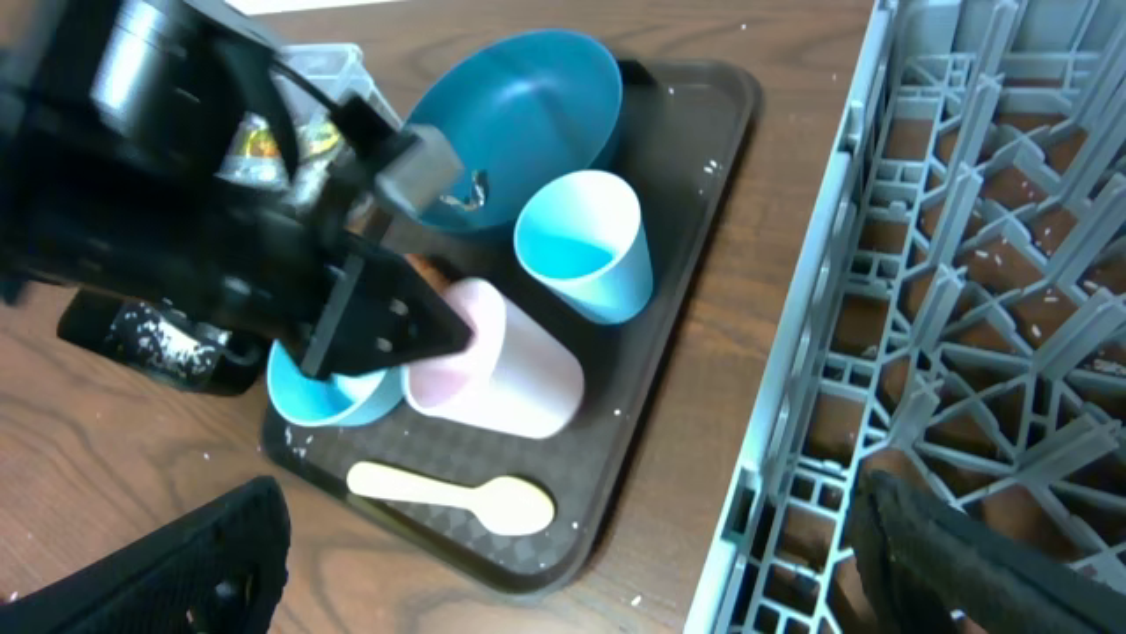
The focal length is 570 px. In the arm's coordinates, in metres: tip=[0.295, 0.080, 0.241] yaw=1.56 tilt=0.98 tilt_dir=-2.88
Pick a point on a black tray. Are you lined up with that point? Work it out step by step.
Black tray: at (690, 97)
Spot straight below the gripper: (704, 580)
Gap right in the image ≈ 0.016 m, ignoring height (the point only appears left of the landing spot because of the viewpoint)
Gap up in the image ≈ 0.350 m
Image right, in the arm's axes = (cos(yaw), sin(yaw)) = (cos(1.56), sin(1.56)) = (0.011, 1.000)
Image up, in the arm's axes = (-sin(yaw), cos(yaw)) = (-1.000, 0.011)
Move = gap right × image right + gap up × image up = 0.016 × (0.011, 1.000) + 0.350 × (-1.000, 0.011) = (-0.350, 0.020) m
Goal = tip + move = (0.295, 0.080) + (-0.350, 0.020) = (-0.055, 0.100) m
Length of the move = √((-0.350)² + 0.020²) = 0.351 m
Lined up (within 0.02 m)? 0.351 ≥ 0.02, so no
